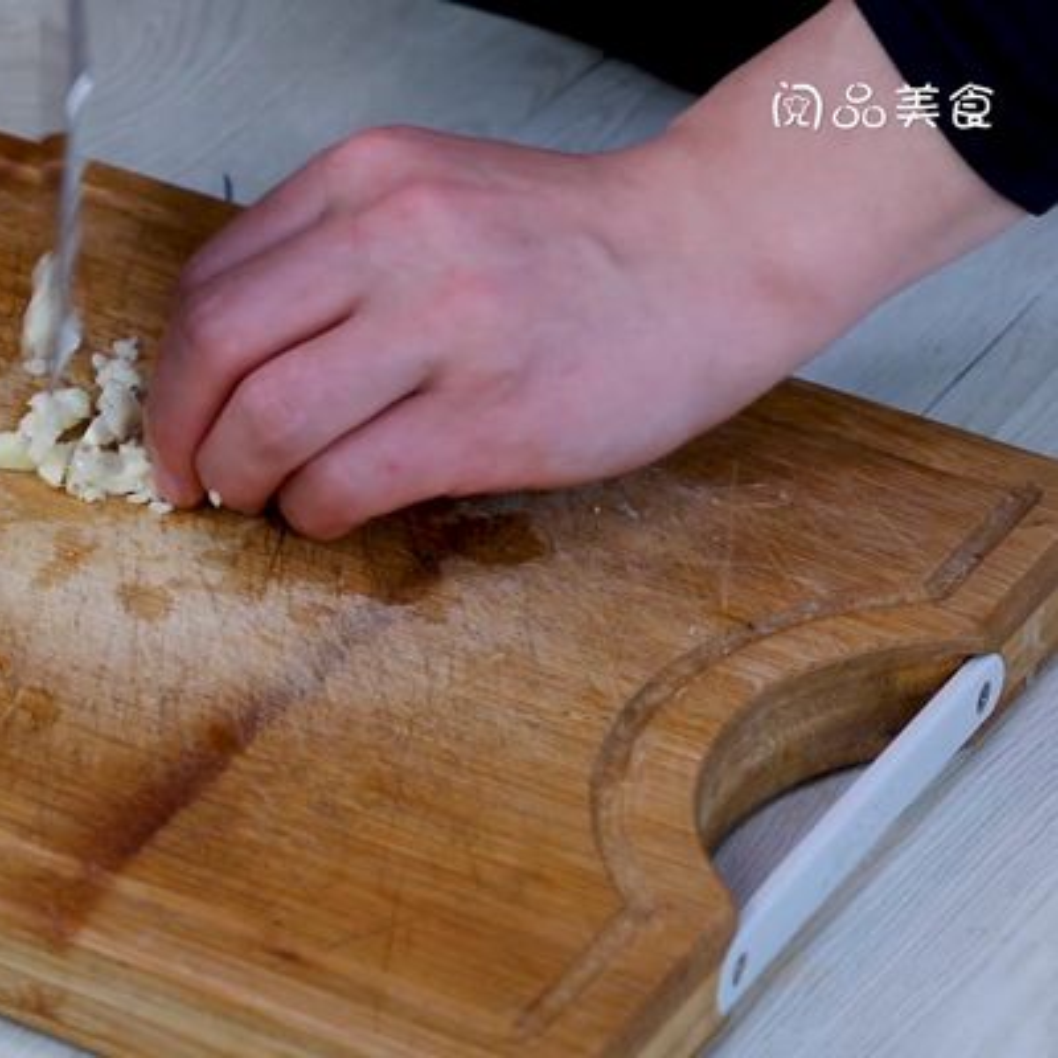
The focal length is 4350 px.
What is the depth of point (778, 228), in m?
1.054
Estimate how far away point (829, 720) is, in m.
1.050
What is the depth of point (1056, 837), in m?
1.047
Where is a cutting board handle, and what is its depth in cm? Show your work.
Location: (858, 823)
Edge pixels: (718, 1009), (998, 657)
Size in the image = sqrt((998 - 718)**2 + (1009 - 657)**2) = 450 px
Physical size ~ 10.5 cm
Distance from the camera = focal length * physical size / size in the image = 4350 * 10.5 / 450 = 101.5 cm
